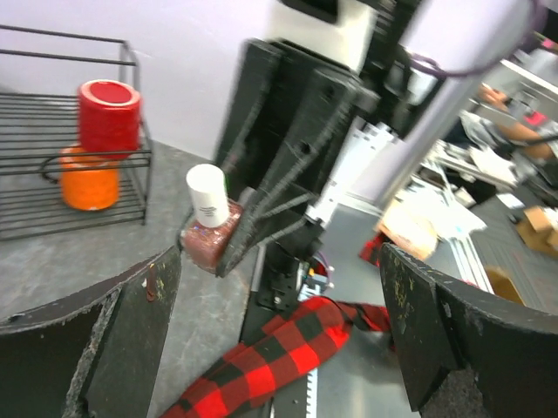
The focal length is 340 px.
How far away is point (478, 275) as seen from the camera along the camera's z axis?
33.73 inches

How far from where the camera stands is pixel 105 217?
60.0 centimetres

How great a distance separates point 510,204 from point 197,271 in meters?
3.400

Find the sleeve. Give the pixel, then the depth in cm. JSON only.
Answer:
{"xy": [262, 357], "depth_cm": 47.5}

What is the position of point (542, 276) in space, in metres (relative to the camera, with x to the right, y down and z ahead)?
(1.870, 0.480, 2.442)

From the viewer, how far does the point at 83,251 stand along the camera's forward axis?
54.3 centimetres

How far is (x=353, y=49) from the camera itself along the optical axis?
191 mm

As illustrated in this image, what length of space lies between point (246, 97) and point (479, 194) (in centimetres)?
175.0

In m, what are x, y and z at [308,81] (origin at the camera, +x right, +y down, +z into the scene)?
(0.014, -0.073, 0.194)

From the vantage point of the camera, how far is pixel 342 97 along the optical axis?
0.576 ft

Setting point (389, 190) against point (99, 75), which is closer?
point (99, 75)

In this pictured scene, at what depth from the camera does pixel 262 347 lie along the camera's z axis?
0.490 metres

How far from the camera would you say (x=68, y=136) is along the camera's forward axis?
27.93 inches

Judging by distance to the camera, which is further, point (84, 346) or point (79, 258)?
point (79, 258)

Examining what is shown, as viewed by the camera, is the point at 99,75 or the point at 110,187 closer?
the point at 110,187

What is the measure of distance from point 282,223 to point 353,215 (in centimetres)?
65.7

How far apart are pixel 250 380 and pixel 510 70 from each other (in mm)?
856

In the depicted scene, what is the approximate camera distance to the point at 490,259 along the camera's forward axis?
2358 millimetres
